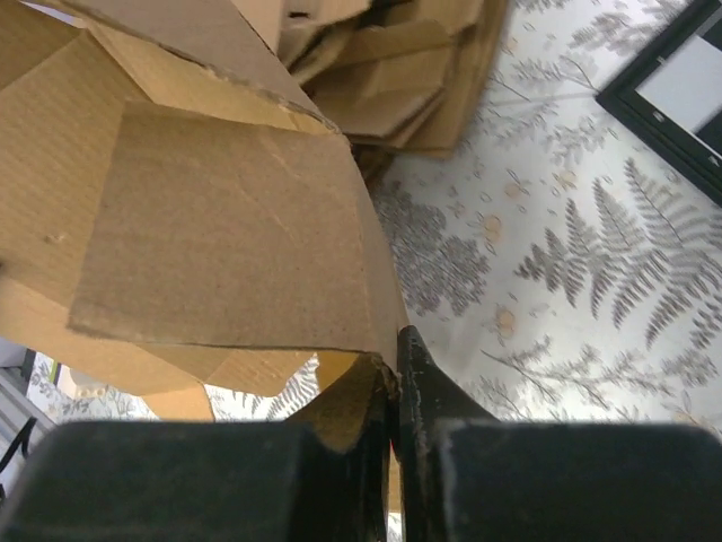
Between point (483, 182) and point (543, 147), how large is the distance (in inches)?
1.65

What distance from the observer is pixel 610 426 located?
0.032 m

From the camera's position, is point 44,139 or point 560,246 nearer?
point 44,139

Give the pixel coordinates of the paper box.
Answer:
(219, 225)

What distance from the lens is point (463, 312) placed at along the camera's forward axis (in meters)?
0.306

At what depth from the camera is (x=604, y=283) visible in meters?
0.258

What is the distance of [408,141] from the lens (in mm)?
315

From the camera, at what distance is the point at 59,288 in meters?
0.210

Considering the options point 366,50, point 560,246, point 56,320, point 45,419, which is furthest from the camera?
point 45,419

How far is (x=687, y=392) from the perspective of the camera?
9.02 inches

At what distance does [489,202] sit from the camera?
0.304 m

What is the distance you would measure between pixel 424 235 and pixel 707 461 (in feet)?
0.990

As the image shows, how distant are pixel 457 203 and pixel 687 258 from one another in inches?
5.39

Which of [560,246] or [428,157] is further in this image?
[428,157]

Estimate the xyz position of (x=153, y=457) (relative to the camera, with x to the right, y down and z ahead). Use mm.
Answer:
(-14, 12, 33)

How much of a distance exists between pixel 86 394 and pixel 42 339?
33.8 centimetres

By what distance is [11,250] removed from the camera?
0.194 m

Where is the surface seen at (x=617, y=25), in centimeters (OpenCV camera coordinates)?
(14.8, -14.1, 26.9)
